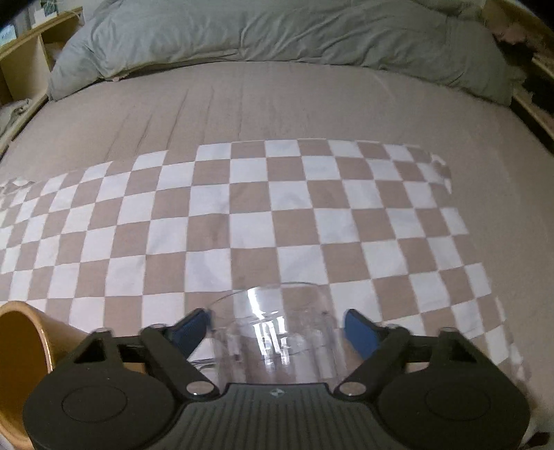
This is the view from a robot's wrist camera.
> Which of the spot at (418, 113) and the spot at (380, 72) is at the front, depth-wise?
the spot at (418, 113)
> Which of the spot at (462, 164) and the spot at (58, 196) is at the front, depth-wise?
the spot at (58, 196)
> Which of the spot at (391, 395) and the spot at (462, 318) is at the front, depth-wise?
the spot at (391, 395)
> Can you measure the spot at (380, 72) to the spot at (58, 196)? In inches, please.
35.2 in
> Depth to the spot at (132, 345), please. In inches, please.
3.2 in
